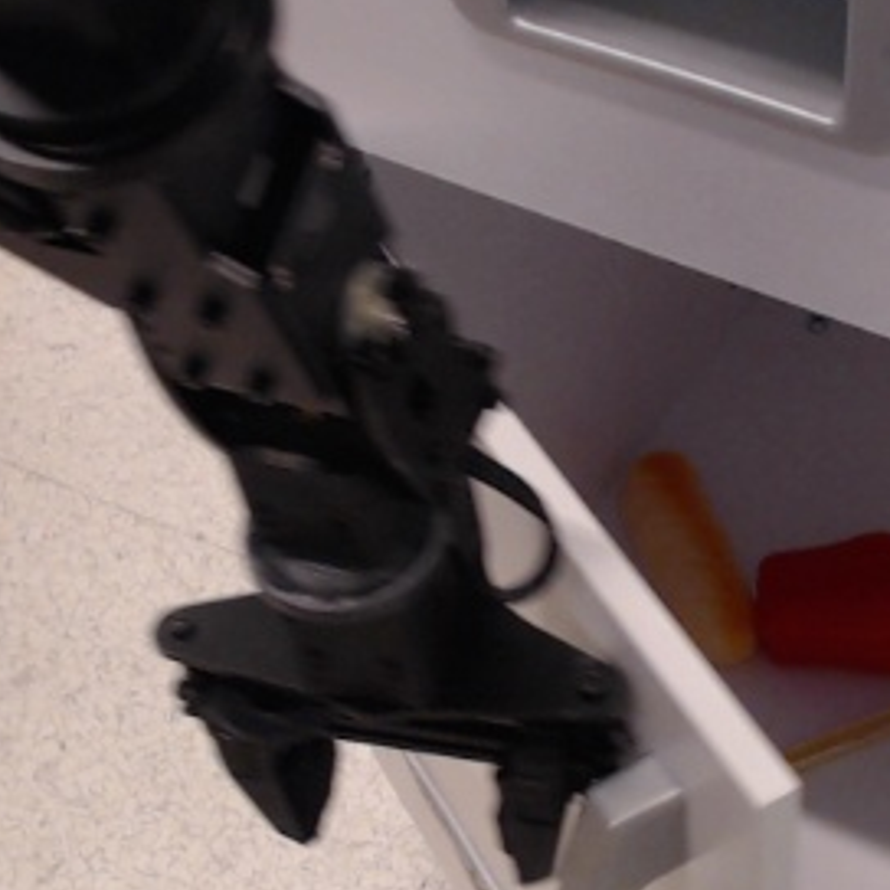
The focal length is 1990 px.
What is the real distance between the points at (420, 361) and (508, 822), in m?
0.131
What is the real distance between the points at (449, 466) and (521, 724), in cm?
7.4
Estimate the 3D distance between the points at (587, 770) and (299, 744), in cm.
7.2
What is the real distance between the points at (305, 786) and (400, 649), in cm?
8.5
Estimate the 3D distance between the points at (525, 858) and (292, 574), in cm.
10.5
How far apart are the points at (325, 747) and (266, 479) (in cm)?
13.1
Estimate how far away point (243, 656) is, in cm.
42.7
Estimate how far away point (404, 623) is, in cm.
39.2
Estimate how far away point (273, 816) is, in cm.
46.2
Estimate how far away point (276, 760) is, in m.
0.445
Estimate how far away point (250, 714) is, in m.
0.437
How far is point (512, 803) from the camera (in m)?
0.430
